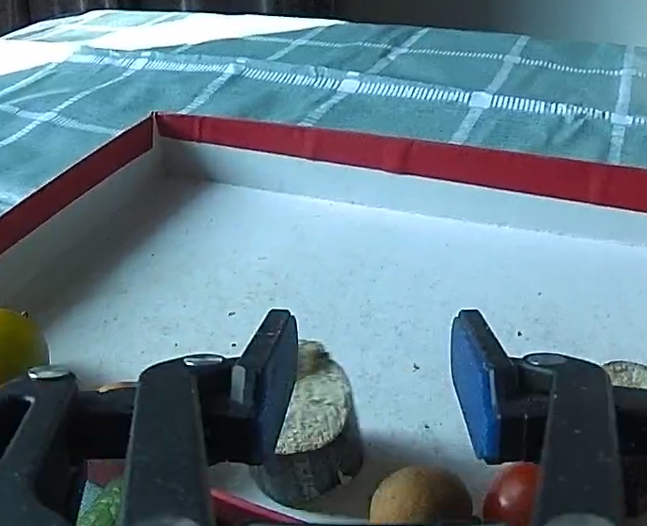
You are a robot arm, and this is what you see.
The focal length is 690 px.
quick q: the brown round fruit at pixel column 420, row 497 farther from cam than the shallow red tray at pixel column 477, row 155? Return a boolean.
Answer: False
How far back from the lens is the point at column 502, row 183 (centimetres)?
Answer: Approximately 30.0cm.
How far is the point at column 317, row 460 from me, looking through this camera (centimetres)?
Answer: Approximately 16.9cm.
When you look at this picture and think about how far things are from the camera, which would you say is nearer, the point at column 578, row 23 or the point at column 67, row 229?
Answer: The point at column 67, row 229.
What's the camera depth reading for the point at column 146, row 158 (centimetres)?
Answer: Approximately 35.3cm.
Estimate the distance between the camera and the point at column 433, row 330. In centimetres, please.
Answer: Approximately 25.5cm.
